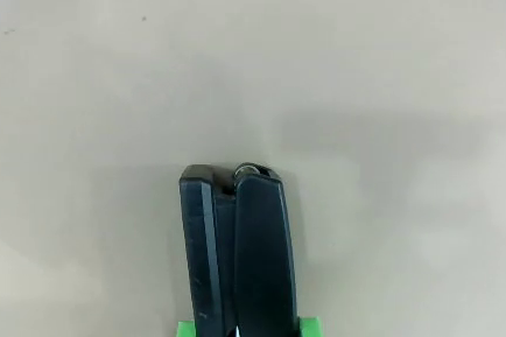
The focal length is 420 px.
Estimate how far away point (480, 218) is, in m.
0.156
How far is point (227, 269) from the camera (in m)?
0.132
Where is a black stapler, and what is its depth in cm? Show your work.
Location: (241, 288)
Edges: (194, 315), (295, 303)
Size in pixels = sqrt((295 - 194)^2 + (315 - 303)^2) = 102 px
Actual size: about 3.2 cm
Depth = focal length * actual size / size in pixels = 420 * 3.2 / 102 = 13.2 cm
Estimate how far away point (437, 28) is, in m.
0.137
